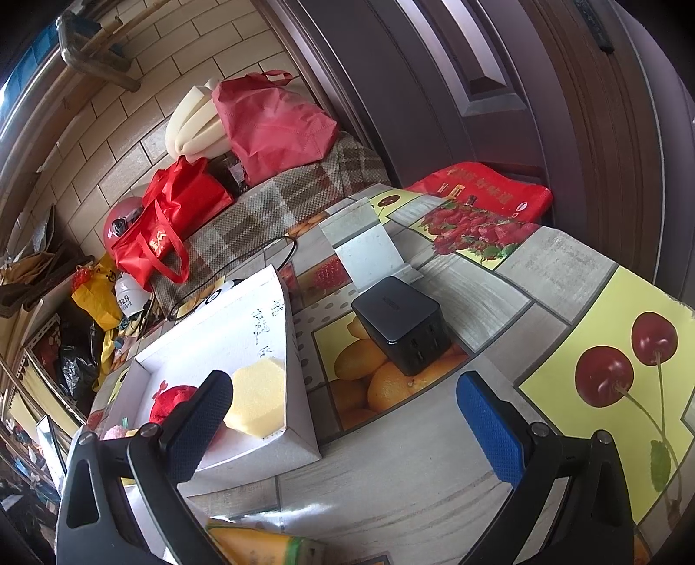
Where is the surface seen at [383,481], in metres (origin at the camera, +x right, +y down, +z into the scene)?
(0.021, 0.098, 0.115)

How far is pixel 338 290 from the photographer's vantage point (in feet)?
0.961

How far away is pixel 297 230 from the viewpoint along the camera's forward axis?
0.530m

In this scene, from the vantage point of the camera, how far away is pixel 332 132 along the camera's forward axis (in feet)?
1.694

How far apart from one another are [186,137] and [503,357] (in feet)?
2.674

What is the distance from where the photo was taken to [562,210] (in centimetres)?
35.8

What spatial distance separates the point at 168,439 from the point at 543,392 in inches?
6.46

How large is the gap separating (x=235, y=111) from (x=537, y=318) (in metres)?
0.683

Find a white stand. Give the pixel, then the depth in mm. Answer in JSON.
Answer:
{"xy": [369, 244], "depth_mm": 260}

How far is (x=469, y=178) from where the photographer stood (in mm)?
523

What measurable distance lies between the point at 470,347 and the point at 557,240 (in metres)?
0.118

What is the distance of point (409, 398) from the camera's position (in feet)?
0.500

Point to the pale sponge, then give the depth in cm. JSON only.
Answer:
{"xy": [256, 400], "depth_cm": 17.0}

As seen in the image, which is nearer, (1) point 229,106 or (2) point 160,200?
(1) point 229,106

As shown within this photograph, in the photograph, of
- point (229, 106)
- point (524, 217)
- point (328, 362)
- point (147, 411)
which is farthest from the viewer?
point (229, 106)

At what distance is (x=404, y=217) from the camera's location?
0.342 metres

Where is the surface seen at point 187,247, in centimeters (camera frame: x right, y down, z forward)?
(-41.1, -12.3, 61.1)

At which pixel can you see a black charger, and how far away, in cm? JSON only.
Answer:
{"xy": [400, 322], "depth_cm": 15.7}

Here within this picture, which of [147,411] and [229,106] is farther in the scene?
[229,106]

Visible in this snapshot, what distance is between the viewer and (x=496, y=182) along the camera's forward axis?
18.48 inches

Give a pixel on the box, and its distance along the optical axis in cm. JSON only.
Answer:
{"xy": [300, 391], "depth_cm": 17.2}
